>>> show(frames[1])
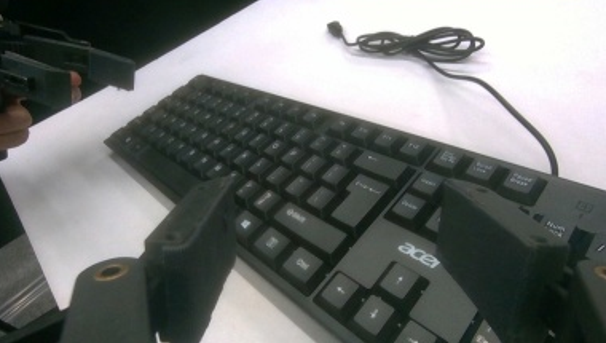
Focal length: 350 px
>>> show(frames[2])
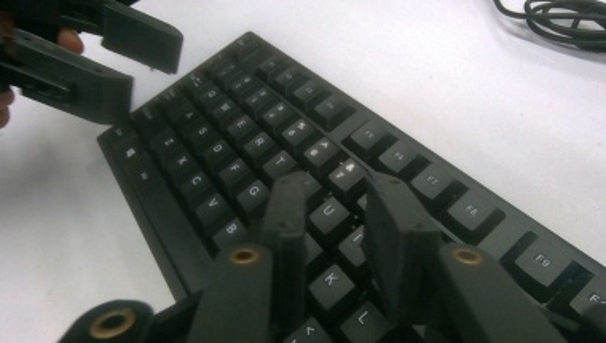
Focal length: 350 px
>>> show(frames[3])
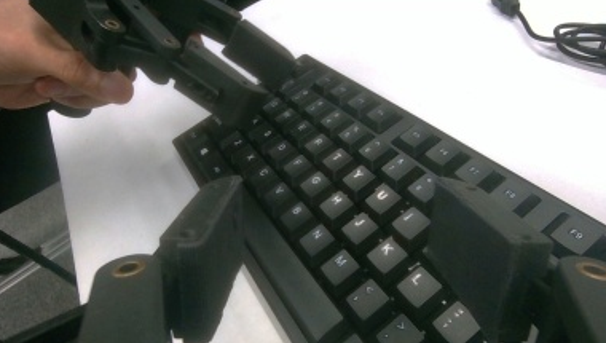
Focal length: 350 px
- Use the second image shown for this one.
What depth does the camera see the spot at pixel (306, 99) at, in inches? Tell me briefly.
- Estimated at 7.4 inches.
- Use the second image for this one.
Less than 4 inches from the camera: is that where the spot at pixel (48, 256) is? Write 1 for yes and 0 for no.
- 0
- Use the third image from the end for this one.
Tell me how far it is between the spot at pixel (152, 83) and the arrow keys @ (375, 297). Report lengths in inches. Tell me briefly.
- Looks like 16.8 inches.
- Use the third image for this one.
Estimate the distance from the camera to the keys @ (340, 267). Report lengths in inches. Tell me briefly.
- About 6.1 inches from the camera.
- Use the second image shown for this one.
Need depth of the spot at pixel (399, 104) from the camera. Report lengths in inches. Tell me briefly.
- The camera is 8.0 inches from the spot at pixel (399, 104).
